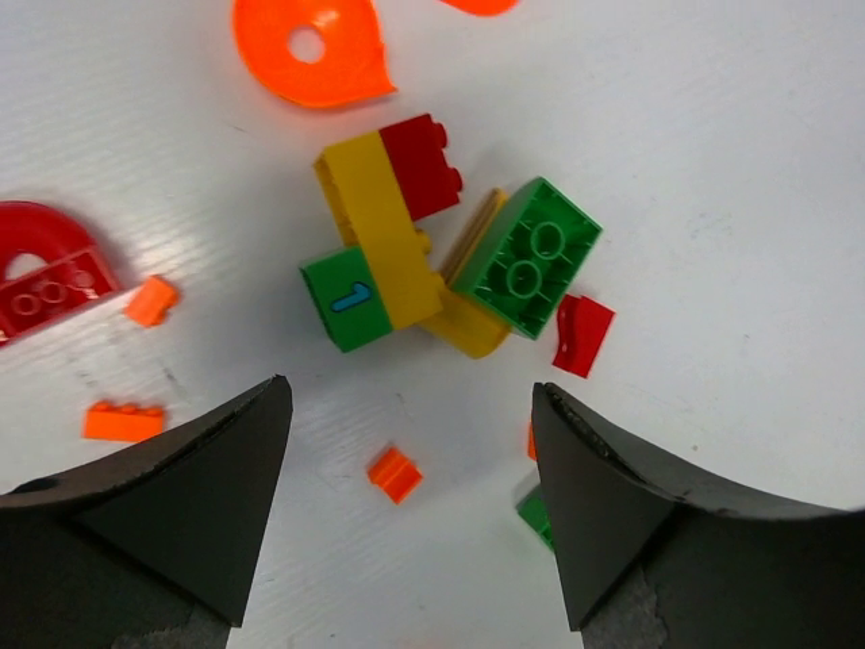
Robot, how far forward along the tool axis is the yellow brick seen at (379, 223) from your fingertips? (in inches) No need to be exact.
Close to 2 inches.
Within 2 inches, is the end effector aimed at the small green brick seen at (349, 300)?
Yes.
How should I move, left or right, to get my gripper in line with the yellow brick seen at (379, 223)?
Left!
How far in front of the end effector tip, along its axis, is the clumped legos seen at (406, 256)? (in inches) No need to be exact.
Around 2 inches to go.
